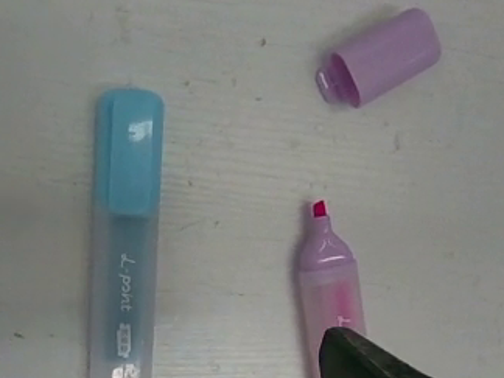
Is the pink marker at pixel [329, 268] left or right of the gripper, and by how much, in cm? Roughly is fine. Something like 7 centimeters right.
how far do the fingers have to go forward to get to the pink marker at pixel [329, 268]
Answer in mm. The pink marker at pixel [329, 268] is 70 millimeters ahead.
